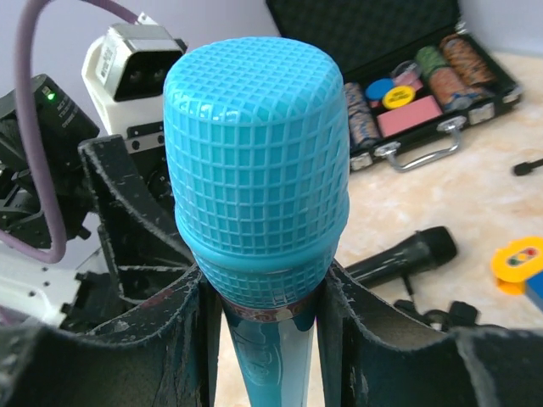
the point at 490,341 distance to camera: 3.3 cm
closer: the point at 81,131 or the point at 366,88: The point at 81,131
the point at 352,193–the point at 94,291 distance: 39.6 cm
